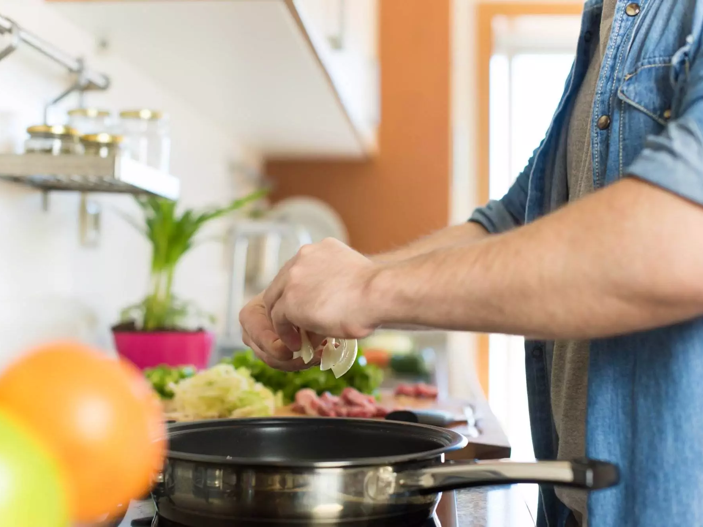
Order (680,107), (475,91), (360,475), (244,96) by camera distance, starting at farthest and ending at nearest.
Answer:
(475,91) > (244,96) > (680,107) > (360,475)

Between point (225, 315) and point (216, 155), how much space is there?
1.63ft

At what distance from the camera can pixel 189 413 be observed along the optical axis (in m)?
1.18

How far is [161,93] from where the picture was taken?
1911 millimetres

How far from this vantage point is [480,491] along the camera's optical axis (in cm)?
94

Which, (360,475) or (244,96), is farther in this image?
(244,96)

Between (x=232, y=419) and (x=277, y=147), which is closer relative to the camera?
(x=232, y=419)

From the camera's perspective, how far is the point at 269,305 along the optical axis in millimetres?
721

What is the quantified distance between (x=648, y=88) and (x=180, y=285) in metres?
1.67

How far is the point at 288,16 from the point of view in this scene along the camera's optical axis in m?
1.36

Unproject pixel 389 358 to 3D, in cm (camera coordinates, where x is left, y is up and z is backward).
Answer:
(-11, -26, -231)

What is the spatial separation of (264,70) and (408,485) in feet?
4.30

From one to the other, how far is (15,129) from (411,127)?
2.30 metres

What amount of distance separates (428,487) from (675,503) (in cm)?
23

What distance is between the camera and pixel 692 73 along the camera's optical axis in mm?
626

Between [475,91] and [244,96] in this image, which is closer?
[244,96]

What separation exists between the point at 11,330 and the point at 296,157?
6.93 feet

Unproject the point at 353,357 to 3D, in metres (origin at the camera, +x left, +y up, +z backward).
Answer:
(0.00, -0.09, -0.78)

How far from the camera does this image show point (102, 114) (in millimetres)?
1303

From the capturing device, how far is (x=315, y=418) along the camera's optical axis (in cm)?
77

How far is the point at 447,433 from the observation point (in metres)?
0.68

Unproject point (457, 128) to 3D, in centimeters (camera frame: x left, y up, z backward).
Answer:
(-45, 57, -354)

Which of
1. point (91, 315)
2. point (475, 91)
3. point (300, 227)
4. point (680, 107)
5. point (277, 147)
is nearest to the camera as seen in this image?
point (680, 107)
